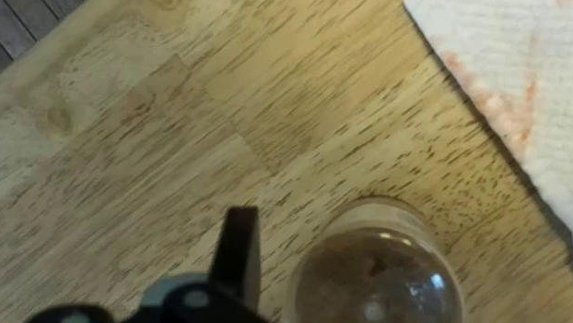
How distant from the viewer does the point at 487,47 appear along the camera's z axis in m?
0.257

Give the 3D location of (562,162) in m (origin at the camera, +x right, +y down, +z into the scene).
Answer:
(0.107, 0.001, 0.257)

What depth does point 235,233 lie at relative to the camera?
0.463 feet

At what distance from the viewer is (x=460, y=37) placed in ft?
0.846

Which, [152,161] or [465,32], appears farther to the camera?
[152,161]

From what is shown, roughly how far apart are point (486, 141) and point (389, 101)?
0.136 feet

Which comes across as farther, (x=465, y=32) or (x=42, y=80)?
(x=42, y=80)

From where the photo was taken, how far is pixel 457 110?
0.264m

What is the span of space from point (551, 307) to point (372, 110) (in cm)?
10.5

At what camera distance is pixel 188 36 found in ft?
0.916

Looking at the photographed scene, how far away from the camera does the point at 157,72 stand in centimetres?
28.2

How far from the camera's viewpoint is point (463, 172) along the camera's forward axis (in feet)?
0.871

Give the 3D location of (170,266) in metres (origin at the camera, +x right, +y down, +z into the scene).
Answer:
(-0.048, 0.044, 0.286)

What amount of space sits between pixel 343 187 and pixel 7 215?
14.5 centimetres

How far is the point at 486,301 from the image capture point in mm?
267

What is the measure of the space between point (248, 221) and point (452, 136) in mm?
142

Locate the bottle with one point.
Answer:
(375, 297)

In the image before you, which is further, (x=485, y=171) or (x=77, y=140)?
(x=77, y=140)
